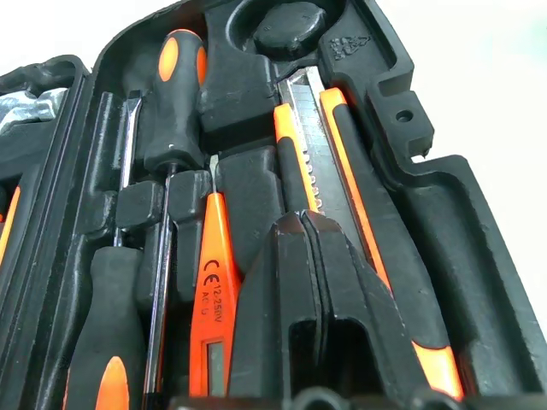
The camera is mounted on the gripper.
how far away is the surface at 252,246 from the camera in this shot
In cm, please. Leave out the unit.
11
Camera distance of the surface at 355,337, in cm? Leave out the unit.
6
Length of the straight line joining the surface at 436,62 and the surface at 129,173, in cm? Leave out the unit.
14
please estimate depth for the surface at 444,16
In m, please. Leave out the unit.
0.16
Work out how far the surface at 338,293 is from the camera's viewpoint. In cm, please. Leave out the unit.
6
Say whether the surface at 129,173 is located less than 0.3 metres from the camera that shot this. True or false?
true
